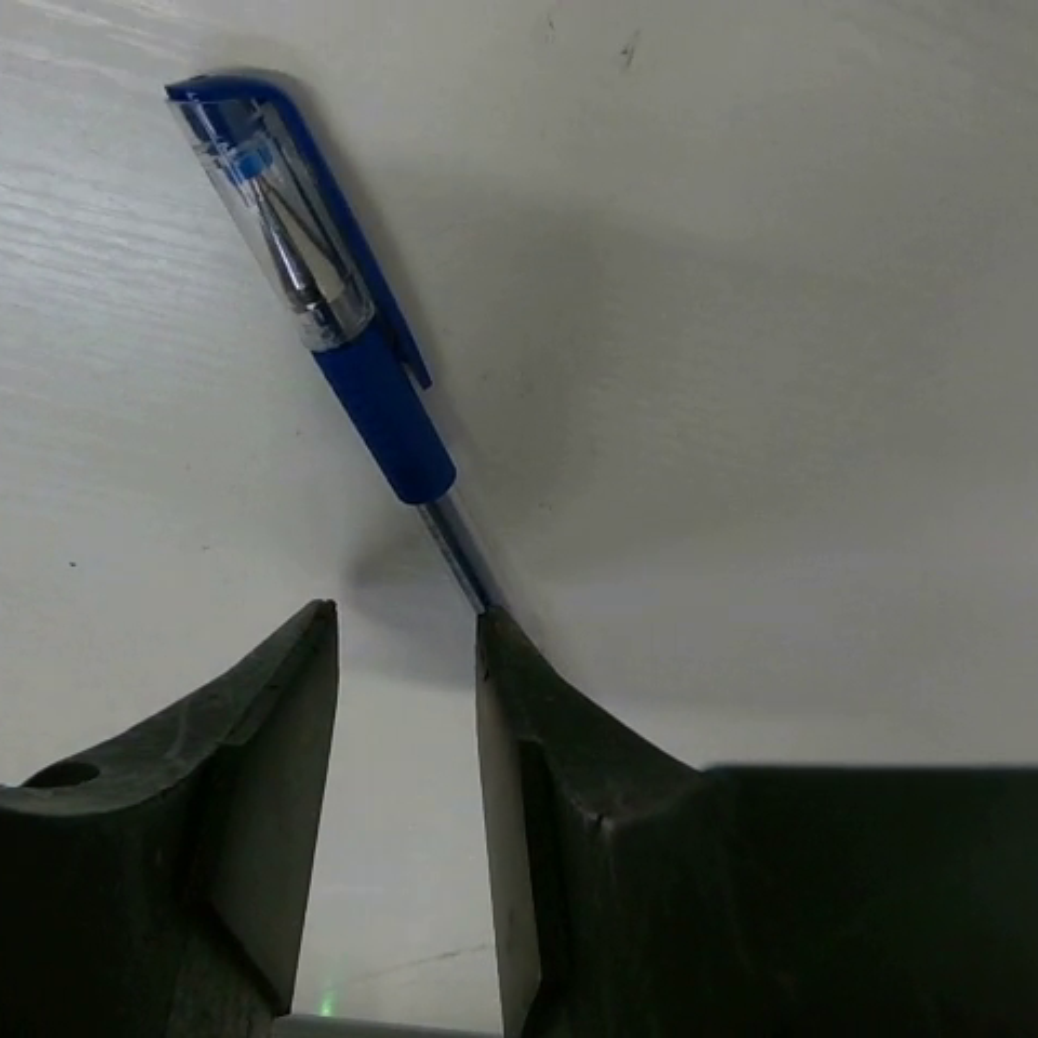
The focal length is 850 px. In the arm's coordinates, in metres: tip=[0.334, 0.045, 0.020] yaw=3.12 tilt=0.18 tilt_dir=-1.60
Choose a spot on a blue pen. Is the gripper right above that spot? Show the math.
Blue pen: pixel (256, 150)
Spot straight below the gripper: (404, 593)
Error right in the image ≈ -0.015 m
Error up in the image ≈ 0.080 m
Image right, in the arm's axes = (cos(yaw), sin(yaw)) = (cos(3.12), sin(3.12)) = (-1.000, 0.022)
Image up, in the arm's axes = (-sin(yaw), cos(yaw)) = (-0.022, -1.000)
Move = error right · image right + error up · image up = -0.015 · (-1.000, 0.022) + 0.080 · (-0.022, -1.000) = (0.013, -0.080) m
Goal = tip + move = (0.334, 0.045) + (0.013, -0.080) = (0.347, -0.035) m
Length of the move = √(0.013² + (-0.080)²) = 0.081 m
Lined up (within 0.02 m)? 0.081 ≥ 0.02, so no
